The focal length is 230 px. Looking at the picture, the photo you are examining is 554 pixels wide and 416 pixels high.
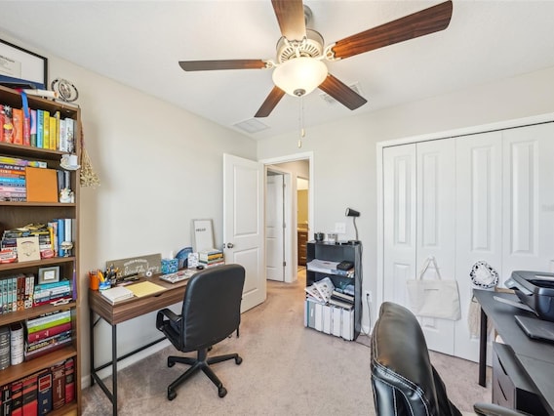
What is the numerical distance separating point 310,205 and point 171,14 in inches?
90.8

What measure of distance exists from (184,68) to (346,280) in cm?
262

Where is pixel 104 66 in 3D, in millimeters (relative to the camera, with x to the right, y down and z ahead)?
(-1373, -1117, 1751)

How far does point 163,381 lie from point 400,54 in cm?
308

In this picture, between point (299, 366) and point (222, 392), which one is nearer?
point (222, 392)

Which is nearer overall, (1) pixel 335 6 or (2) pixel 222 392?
(1) pixel 335 6

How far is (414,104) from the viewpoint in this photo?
8.00 feet

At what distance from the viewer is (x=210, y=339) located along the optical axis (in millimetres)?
1673

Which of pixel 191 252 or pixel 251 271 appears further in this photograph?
pixel 251 271

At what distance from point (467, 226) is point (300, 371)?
199 cm

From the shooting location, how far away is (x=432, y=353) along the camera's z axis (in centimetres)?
234

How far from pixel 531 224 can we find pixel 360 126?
66.9 inches

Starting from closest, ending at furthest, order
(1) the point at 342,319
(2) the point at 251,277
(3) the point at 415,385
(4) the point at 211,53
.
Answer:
(3) the point at 415,385
(4) the point at 211,53
(1) the point at 342,319
(2) the point at 251,277

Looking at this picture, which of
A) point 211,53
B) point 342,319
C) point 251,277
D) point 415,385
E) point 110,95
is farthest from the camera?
point 251,277

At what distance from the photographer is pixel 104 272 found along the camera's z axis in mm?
1804

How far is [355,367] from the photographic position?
2063 millimetres

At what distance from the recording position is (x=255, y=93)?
218 centimetres

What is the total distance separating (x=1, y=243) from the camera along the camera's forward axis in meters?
1.26

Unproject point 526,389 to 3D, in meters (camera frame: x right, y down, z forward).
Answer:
(1.09, 0.80, 1.08)

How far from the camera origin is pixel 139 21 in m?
1.33

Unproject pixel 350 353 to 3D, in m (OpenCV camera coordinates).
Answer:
(0.70, 1.40, 2.28)

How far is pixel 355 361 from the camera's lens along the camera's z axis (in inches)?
84.5

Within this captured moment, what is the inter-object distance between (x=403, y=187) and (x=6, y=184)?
314 cm
